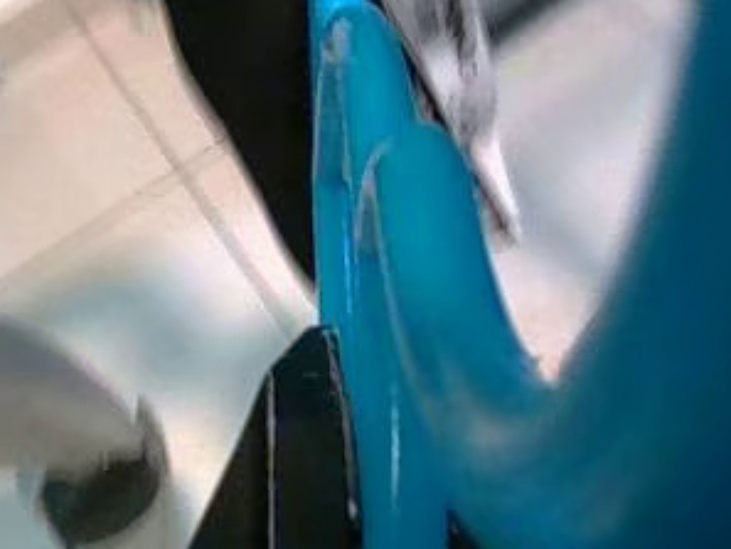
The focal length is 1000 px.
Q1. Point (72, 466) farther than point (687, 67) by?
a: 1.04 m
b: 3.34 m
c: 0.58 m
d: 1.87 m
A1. c

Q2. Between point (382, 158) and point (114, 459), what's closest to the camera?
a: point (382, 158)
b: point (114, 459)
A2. a

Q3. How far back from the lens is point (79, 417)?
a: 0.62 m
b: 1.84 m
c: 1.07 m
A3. a

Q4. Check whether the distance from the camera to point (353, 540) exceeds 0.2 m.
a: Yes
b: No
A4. b

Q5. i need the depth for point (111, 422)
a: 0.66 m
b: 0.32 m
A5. a

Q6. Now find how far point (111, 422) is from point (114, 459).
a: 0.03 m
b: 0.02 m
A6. a

